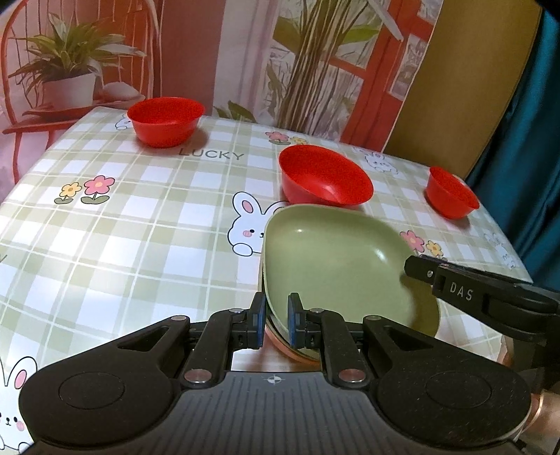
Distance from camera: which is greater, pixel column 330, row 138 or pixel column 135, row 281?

pixel column 330, row 138

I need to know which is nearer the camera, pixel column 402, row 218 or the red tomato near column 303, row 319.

I don't see the red tomato anywhere in the frame.

